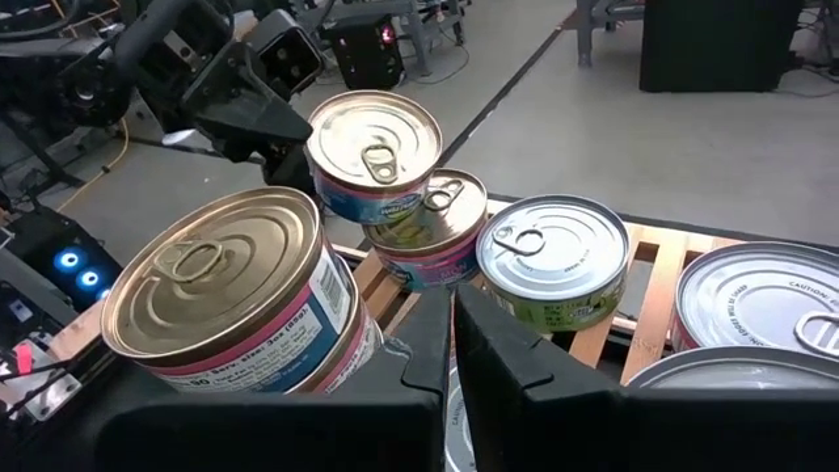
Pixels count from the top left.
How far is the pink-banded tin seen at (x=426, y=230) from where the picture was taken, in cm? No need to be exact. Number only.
27
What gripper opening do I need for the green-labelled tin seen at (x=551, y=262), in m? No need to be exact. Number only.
0.08
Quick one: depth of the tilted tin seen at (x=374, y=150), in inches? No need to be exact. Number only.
10
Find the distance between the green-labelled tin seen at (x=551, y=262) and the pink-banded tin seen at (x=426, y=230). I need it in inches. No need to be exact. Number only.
3
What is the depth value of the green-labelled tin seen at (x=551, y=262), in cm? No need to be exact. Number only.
24
